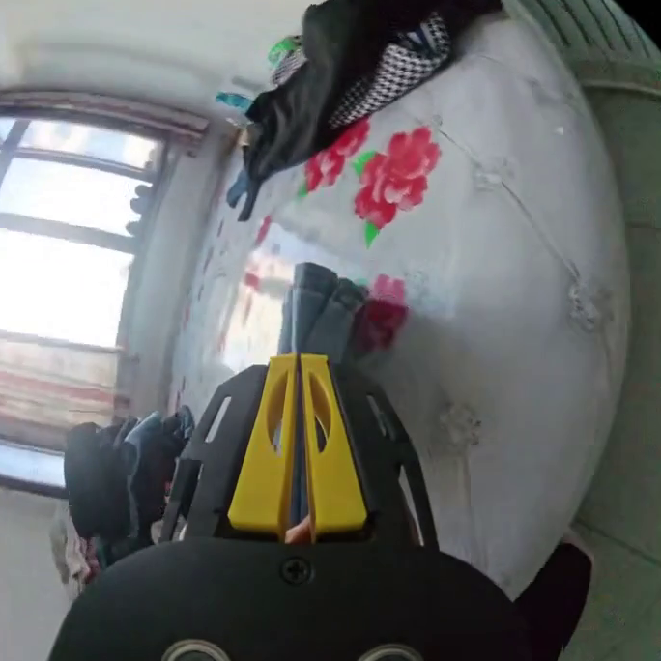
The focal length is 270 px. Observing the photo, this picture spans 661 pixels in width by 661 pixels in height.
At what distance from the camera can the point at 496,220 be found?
0.201 m

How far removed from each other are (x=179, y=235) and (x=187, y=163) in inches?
24.11

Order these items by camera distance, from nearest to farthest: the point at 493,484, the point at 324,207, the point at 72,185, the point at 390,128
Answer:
the point at 493,484 < the point at 390,128 < the point at 324,207 < the point at 72,185

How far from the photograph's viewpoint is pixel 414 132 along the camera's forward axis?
29.5 cm

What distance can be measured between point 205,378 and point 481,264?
882mm

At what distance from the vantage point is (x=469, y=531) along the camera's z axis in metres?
0.156

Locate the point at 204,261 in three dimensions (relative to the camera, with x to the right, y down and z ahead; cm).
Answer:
(-70.3, -40.8, 141.1)

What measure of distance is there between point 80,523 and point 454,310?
1116 millimetres

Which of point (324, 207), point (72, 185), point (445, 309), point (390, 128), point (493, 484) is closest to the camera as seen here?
point (493, 484)

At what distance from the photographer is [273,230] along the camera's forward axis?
610mm

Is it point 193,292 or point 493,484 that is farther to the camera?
point 193,292

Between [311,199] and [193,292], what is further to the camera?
[193,292]

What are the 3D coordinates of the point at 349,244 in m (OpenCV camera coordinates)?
(0.027, -0.117, 0.363)

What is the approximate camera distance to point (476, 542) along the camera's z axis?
14.8 cm

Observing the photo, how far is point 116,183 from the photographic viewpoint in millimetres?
1631

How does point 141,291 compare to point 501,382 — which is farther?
point 141,291

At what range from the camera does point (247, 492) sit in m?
0.059

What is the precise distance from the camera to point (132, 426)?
76.1 cm

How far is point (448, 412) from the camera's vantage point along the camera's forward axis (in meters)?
0.204

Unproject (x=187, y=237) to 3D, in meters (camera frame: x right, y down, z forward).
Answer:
(-1.052, -0.735, 1.817)

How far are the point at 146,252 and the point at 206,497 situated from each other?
2141mm

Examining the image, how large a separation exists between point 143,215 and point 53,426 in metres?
1.847

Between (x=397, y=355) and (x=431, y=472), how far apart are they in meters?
0.112
